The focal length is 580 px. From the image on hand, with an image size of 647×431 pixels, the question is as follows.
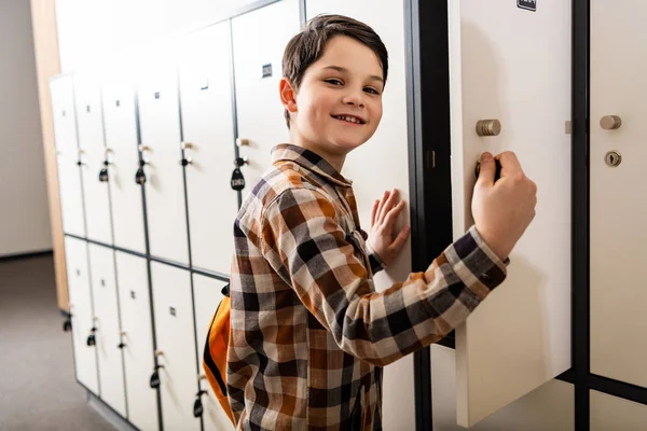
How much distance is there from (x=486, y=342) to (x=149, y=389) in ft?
6.90

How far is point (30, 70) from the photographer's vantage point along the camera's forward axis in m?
7.63

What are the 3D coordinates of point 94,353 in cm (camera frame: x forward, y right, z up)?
(324, -128, -78)

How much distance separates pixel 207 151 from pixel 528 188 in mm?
1456

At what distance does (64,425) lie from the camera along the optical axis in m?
3.17

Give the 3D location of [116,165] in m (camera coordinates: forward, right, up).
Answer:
(2.77, -0.99, 0.24)

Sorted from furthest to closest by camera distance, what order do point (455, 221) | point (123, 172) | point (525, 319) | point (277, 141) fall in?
point (123, 172) → point (277, 141) → point (525, 319) → point (455, 221)

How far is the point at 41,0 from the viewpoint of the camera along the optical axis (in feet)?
14.2

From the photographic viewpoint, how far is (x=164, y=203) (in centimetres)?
242

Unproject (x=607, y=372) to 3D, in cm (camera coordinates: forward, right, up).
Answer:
(136, 67, -37)

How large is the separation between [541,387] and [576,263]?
34 cm

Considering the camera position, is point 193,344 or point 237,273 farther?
point 193,344

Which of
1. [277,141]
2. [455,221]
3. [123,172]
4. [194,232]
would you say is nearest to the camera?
[455,221]

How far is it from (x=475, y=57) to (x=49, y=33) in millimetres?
4108

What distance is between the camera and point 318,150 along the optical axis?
3.58ft

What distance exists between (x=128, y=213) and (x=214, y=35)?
3.55 ft

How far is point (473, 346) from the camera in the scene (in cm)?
104

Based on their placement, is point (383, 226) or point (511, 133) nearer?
point (511, 133)

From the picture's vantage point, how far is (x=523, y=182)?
88 centimetres

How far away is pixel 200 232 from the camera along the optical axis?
222 cm

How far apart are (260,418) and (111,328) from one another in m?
2.18

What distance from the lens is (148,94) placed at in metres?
2.42

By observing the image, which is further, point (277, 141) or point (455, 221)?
point (277, 141)
